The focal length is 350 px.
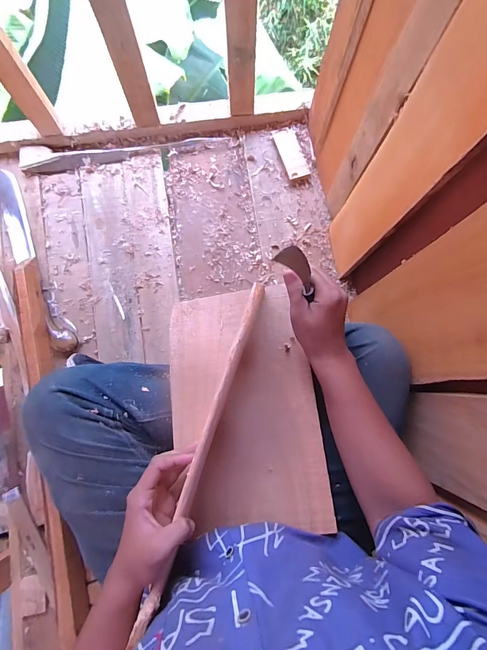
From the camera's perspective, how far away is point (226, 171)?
76.0cm

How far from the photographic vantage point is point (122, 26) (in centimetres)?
54.1

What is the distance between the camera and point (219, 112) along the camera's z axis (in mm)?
734

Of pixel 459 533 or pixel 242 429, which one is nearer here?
pixel 459 533

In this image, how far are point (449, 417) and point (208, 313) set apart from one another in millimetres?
348

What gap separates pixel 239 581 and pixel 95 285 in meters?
0.587

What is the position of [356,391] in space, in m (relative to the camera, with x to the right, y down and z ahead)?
(0.138, 0.081, 0.423)

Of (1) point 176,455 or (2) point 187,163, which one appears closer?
(1) point 176,455

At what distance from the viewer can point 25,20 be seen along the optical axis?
1069 mm

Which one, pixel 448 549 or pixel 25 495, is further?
pixel 25 495

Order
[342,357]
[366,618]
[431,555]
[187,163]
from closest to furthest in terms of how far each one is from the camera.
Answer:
[366,618]
[431,555]
[342,357]
[187,163]

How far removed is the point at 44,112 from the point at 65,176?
0.385 feet

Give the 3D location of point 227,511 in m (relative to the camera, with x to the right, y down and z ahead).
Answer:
(-0.020, 0.240, 0.444)

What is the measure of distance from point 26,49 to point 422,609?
1621mm

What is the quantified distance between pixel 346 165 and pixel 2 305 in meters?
0.707

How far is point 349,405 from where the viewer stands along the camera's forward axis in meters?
0.423

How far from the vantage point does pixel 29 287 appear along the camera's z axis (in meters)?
0.637

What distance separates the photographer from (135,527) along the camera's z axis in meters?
0.359

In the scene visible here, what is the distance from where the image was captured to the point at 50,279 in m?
0.714

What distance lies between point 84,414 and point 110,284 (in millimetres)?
339

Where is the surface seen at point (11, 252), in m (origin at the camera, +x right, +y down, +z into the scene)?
(-0.482, -0.150, 0.719)

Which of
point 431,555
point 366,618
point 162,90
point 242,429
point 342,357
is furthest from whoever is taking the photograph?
point 162,90

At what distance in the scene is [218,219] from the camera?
0.739 metres
